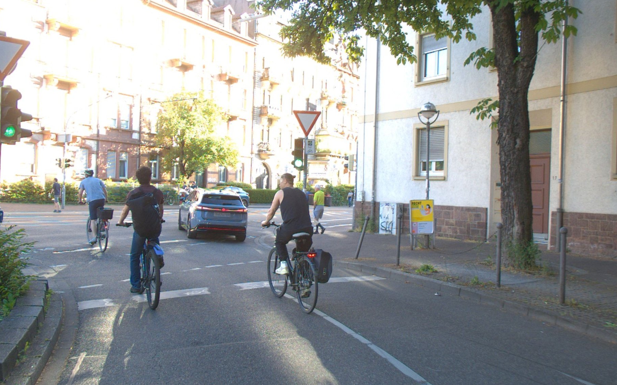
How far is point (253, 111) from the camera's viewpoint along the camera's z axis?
57.3m

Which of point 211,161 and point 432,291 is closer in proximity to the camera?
point 432,291

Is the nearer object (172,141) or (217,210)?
(217,210)

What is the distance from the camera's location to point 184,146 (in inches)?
1722

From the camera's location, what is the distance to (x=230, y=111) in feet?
172

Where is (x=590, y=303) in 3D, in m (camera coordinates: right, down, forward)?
(4.00, 1.50, 7.79)

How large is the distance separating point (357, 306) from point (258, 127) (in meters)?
51.3

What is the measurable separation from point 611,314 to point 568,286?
28.5 inches

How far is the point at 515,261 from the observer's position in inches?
420

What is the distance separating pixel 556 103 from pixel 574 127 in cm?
82

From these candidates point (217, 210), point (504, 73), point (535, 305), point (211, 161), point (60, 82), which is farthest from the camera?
point (211, 161)

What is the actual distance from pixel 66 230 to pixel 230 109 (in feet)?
123

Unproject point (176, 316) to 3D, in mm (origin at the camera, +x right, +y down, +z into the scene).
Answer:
(-1626, 1457, 6739)

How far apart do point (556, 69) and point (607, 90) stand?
5.21 feet

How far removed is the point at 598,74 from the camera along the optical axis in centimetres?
1306

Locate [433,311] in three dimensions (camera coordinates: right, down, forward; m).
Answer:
(1.69, 1.54, 7.40)

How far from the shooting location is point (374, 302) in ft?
25.6

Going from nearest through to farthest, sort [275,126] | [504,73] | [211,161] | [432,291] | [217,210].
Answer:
1. [432,291]
2. [504,73]
3. [217,210]
4. [211,161]
5. [275,126]

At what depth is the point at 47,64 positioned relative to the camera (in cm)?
3744

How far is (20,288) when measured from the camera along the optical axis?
6355mm

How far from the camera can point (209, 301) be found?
7.53 m

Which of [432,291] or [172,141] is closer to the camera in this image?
[432,291]

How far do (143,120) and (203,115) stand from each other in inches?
210
